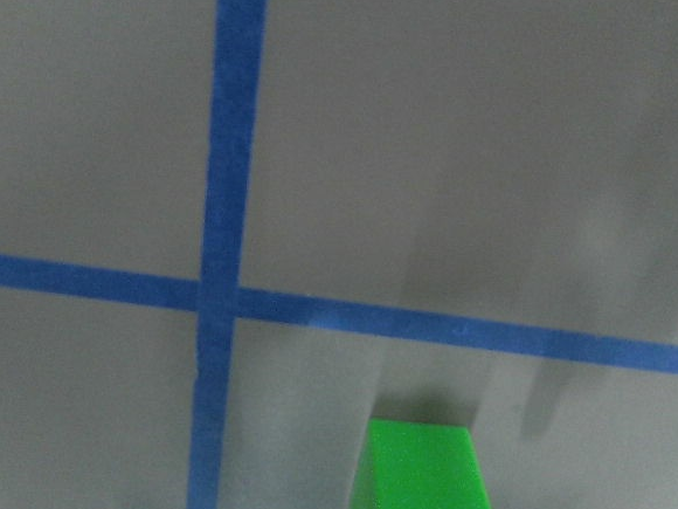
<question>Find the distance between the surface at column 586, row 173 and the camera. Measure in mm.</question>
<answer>Approx. 131 millimetres.</answer>
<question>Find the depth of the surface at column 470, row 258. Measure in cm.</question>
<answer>Approx. 14.2 centimetres.</answer>
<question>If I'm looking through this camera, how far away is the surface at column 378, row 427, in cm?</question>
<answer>Approx. 16.4 centimetres.</answer>
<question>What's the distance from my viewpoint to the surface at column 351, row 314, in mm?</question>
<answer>Approx. 150 millimetres.</answer>
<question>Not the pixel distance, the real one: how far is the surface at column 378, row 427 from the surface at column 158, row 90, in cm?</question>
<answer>Approx. 11.2 centimetres.</answer>
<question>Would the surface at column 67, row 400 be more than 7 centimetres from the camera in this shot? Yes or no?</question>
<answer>Yes.</answer>
